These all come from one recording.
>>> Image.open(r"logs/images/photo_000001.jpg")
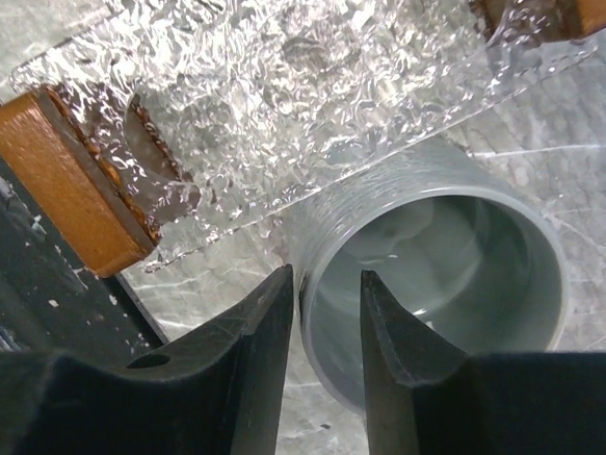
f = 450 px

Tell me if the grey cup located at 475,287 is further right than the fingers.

Yes

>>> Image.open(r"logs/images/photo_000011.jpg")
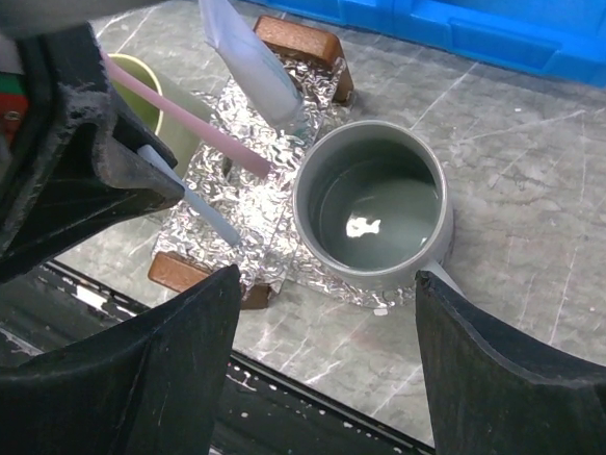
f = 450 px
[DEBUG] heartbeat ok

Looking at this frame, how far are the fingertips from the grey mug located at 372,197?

The grey mug located at 372,197 is 19.9 centimeters away.

